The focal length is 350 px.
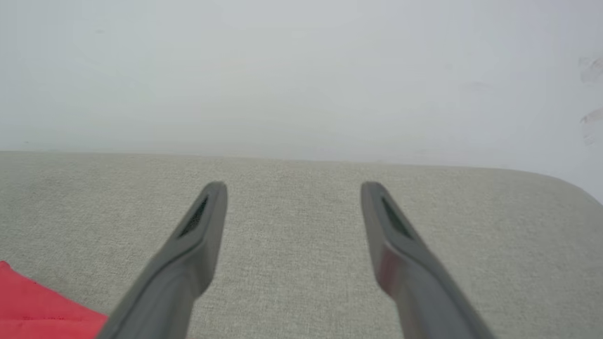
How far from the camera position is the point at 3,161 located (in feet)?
1.736

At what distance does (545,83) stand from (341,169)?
14.91 inches

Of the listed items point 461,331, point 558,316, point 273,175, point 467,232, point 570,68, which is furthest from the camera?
point 570,68

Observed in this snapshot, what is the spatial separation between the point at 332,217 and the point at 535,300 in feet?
0.639

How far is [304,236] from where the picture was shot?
0.352 m

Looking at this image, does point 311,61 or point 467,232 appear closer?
point 467,232

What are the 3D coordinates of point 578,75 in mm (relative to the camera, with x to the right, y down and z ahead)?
(443, -151, 555)

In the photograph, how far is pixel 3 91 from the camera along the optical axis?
688 mm

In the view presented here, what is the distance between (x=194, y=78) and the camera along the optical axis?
24.63 inches

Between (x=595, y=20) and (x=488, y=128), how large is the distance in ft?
0.699

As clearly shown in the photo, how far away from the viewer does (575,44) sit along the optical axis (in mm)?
532

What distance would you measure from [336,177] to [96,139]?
1.826 feet

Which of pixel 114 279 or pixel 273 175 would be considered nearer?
pixel 114 279

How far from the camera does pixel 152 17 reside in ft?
1.900

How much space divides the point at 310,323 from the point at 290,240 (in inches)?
3.74

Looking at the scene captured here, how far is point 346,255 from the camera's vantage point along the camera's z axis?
12.98 inches

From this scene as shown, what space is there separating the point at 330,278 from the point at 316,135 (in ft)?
1.268

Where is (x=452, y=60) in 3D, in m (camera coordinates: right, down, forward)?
(0.244, -0.176, 0.564)

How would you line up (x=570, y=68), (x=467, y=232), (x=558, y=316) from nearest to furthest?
(x=558, y=316)
(x=467, y=232)
(x=570, y=68)

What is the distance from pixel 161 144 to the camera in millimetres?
706

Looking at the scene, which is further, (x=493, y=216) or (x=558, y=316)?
(x=493, y=216)

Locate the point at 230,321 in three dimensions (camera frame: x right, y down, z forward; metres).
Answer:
(-0.056, 0.120, 0.270)

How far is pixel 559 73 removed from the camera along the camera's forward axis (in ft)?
1.822
